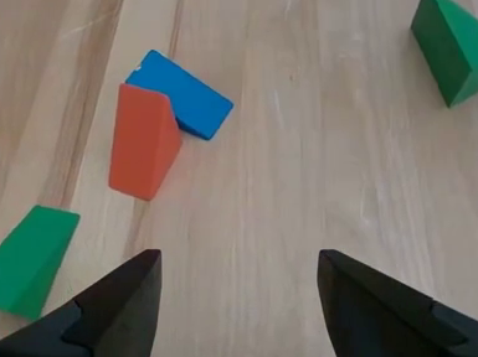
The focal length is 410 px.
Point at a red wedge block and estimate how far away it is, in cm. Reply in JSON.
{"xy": [145, 145], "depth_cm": 21.2}
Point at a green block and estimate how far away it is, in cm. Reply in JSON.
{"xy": [466, 50], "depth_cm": 19.8}
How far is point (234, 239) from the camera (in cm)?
20.3
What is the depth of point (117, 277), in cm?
8.6
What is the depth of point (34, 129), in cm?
25.7
